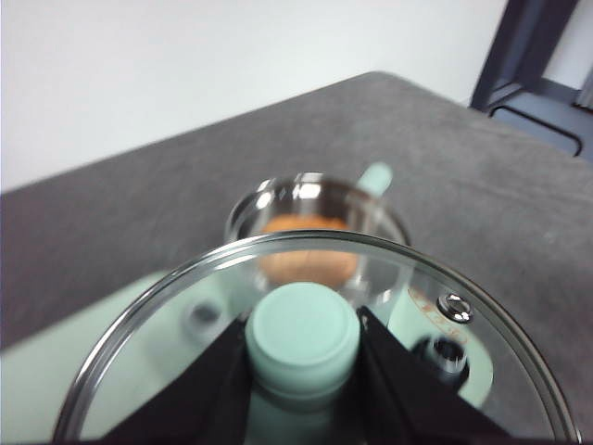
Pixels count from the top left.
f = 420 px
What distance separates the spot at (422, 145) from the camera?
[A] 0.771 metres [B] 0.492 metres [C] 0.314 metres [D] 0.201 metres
[A] 0.771 metres
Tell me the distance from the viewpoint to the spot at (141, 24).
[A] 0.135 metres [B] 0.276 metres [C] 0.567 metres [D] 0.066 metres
[C] 0.567 metres
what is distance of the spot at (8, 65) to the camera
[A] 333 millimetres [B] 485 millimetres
[B] 485 millimetres
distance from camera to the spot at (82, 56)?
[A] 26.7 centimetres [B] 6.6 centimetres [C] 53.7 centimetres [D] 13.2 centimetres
[C] 53.7 centimetres
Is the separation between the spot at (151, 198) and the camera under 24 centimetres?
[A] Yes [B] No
[B] No
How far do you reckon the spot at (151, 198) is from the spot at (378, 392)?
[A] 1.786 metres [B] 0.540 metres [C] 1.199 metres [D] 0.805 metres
[B] 0.540 metres
